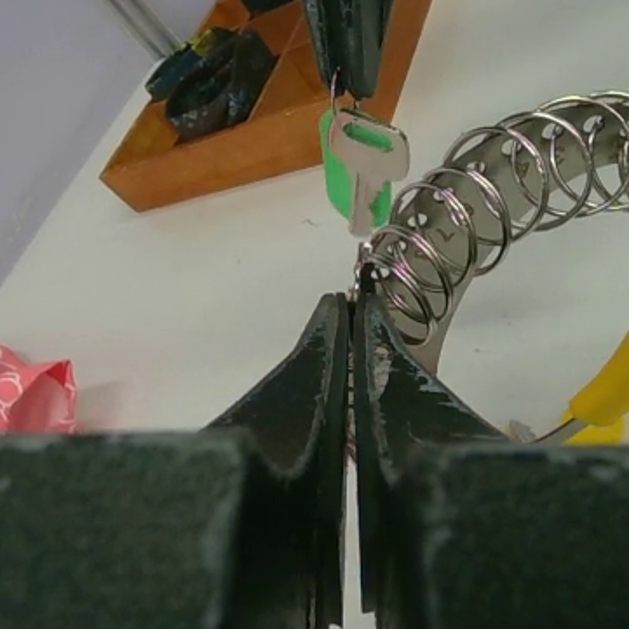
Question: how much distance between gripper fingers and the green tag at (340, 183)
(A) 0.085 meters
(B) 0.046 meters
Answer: (B) 0.046 meters

